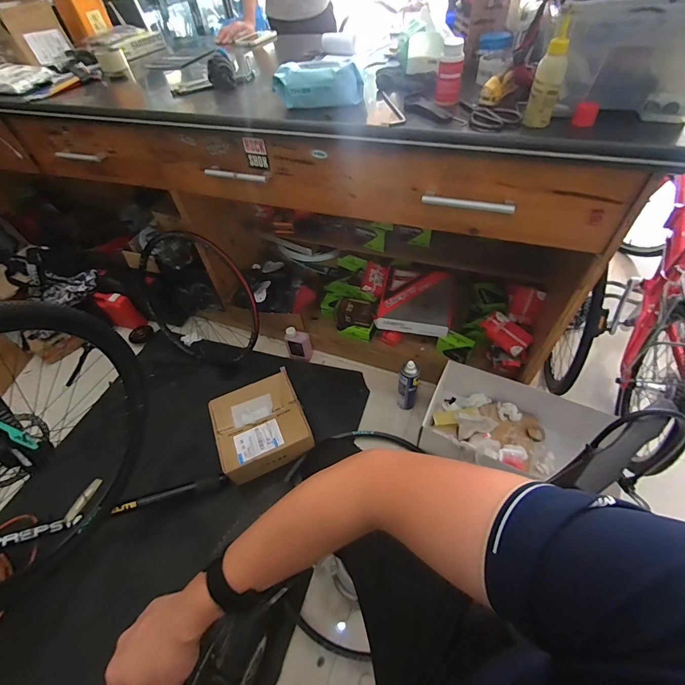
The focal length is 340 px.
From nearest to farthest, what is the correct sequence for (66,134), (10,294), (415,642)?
(415,642) < (66,134) < (10,294)

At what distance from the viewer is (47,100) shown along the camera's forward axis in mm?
1021

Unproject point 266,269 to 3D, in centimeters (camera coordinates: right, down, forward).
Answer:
(-31.0, -29.5, 139.8)

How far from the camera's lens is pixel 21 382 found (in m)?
1.539

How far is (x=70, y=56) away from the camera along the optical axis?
122.4 cm

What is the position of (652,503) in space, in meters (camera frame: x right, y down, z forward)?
(0.938, 0.486, 1.040)

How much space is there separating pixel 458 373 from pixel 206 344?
103.5cm

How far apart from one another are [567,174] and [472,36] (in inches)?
18.74

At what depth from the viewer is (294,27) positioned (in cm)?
163.0

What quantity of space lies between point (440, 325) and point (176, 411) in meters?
1.049

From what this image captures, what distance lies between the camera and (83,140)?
1.059m

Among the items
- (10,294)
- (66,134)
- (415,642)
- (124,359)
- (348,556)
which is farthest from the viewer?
(10,294)

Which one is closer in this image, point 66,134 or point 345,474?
point 345,474

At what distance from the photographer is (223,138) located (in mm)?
844

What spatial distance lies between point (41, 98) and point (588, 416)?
1.844m

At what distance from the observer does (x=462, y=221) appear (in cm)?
77.0

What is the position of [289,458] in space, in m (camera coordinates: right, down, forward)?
(-0.164, 0.358, 1.058)

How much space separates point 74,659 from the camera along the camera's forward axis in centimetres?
105.2

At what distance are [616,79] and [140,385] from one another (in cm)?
128.9

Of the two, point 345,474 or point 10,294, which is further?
point 10,294

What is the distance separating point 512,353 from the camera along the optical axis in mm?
1047

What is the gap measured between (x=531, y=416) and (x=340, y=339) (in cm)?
70.9
